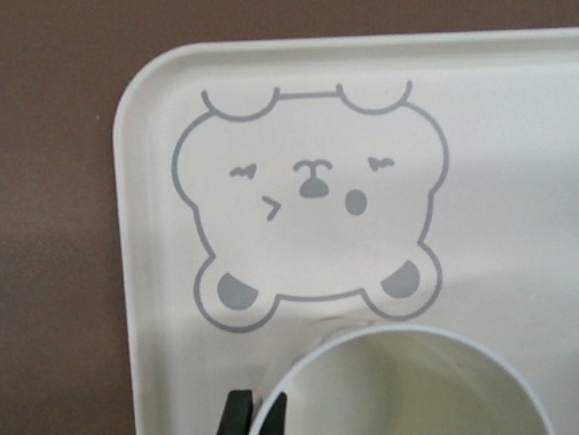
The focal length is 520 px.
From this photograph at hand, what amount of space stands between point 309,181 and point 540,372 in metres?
0.118

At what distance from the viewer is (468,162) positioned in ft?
0.655

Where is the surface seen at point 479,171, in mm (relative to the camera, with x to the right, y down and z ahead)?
(73, -17, 200)

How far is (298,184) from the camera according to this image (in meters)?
0.196

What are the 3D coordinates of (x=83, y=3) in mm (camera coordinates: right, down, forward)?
(-77, -79, 196)

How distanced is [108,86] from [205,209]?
0.192ft

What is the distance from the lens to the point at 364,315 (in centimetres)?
19.7

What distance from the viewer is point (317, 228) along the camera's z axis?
0.196 meters

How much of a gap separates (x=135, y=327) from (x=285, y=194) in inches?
2.88

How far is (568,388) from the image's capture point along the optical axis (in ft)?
0.658

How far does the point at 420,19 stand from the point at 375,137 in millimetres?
49

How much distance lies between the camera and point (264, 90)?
19.5cm

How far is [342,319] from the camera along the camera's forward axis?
196 millimetres

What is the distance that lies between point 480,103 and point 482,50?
0.020m

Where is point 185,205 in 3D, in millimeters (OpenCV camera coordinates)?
(-39, -4, 193)

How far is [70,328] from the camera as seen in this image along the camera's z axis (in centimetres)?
19.3

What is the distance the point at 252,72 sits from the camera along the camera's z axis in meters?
0.195

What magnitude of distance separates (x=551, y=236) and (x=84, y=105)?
185 millimetres
